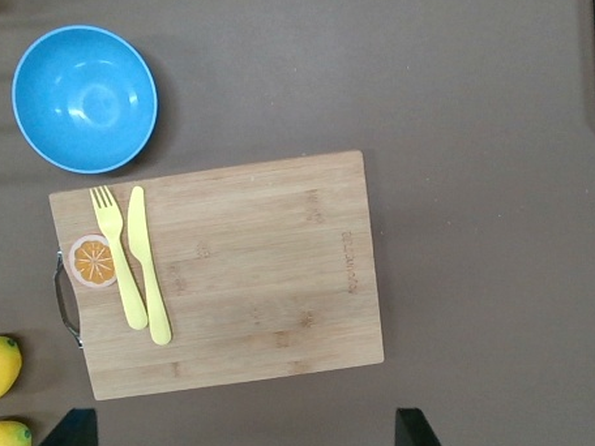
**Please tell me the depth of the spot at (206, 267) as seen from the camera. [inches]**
~21 inches

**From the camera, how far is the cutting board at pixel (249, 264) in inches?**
~21 inches

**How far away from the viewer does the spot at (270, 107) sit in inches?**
~21 inches

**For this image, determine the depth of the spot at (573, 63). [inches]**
~21 inches

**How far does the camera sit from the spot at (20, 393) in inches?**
~22 inches

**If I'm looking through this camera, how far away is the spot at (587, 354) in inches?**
~23 inches

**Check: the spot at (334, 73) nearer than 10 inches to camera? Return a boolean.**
false

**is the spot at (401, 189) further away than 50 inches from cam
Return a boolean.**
false

